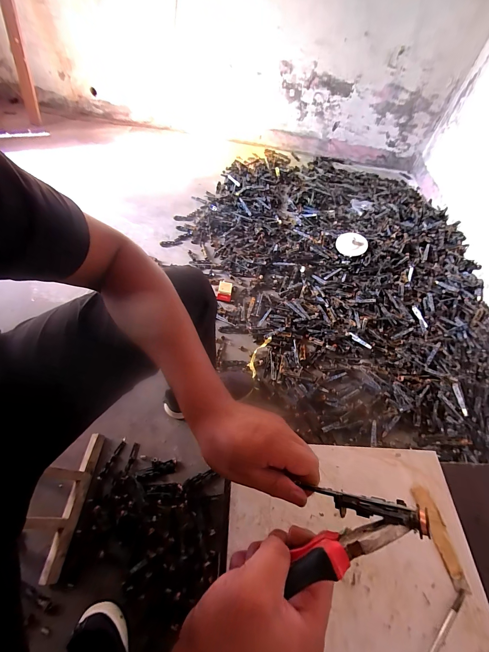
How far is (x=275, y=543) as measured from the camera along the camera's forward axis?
20.3 centimetres

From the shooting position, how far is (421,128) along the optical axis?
1.699 metres

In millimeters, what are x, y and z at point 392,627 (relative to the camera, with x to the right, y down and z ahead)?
(159, 324, 287)

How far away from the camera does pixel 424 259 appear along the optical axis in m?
1.296

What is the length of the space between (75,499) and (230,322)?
0.697 meters

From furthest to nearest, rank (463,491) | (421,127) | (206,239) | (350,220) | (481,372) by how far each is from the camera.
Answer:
(421,127), (350,220), (206,239), (481,372), (463,491)

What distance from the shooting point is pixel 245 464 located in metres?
0.257

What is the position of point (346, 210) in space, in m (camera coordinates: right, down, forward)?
(0.597, -0.678, 1.565)

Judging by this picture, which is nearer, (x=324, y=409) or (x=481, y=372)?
(x=324, y=409)

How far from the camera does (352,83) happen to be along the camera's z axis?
158.2cm

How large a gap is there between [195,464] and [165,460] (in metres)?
0.088

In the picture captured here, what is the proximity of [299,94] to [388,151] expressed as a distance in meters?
0.716

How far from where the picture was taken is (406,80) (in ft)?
5.151

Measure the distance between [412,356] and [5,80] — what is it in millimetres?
2935

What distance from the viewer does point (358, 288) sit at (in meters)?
1.180

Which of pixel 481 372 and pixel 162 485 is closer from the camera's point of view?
pixel 162 485

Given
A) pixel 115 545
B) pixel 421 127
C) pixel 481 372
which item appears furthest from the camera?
pixel 421 127

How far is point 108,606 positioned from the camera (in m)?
0.580

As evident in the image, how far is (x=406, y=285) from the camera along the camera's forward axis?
1.192 m

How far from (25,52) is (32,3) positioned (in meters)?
0.238

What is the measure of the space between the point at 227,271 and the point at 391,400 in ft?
2.725

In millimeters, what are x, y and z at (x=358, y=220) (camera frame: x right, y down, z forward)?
(637, -590, 1491)
